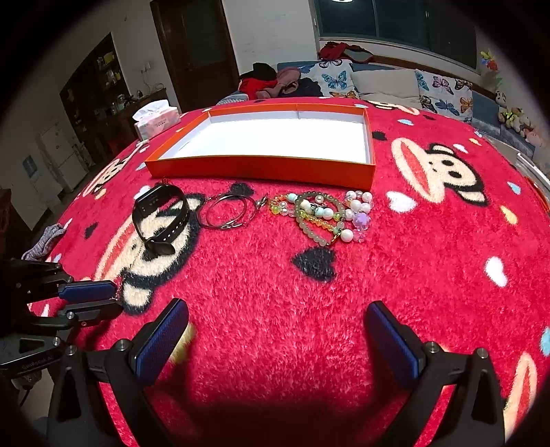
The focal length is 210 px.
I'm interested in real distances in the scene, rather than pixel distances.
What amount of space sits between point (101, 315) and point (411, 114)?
57.9cm

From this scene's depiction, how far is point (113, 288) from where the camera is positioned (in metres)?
0.147

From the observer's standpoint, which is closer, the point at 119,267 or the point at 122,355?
the point at 122,355

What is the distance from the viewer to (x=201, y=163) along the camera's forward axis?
225 mm

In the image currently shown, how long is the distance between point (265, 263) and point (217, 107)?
1.820ft

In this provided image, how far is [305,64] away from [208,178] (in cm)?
177.9

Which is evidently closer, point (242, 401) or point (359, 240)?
point (242, 401)

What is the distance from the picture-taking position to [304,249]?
0.514ft

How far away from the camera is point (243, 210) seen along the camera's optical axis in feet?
0.625

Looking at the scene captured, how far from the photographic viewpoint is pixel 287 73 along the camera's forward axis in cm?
126.9

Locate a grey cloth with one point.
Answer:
(45, 242)

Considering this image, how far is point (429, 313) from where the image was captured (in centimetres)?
10.3

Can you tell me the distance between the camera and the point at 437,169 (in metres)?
0.199

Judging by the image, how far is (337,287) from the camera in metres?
0.130

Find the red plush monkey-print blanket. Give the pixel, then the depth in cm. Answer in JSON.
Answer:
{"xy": [309, 292], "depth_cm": 13.0}

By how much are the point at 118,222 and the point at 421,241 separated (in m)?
0.333

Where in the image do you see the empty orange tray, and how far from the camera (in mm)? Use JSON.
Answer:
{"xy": [261, 167], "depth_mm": 207}

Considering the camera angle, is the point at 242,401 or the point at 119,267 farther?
the point at 119,267

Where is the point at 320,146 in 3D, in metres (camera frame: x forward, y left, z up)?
(0.250, -0.057, 0.117)

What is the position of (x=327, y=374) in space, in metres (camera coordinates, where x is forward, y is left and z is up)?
(0.095, -0.028, -0.074)
